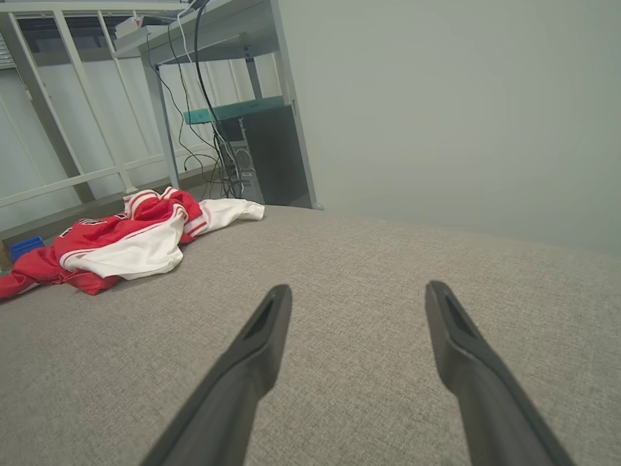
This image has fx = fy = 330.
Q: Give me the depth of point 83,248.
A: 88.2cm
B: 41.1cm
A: B
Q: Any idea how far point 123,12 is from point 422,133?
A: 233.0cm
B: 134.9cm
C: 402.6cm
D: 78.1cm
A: A
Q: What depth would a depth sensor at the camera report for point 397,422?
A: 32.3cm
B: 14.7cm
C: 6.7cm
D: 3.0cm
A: B
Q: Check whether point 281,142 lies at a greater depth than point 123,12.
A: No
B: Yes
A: A
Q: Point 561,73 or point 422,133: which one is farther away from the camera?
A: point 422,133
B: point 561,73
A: A
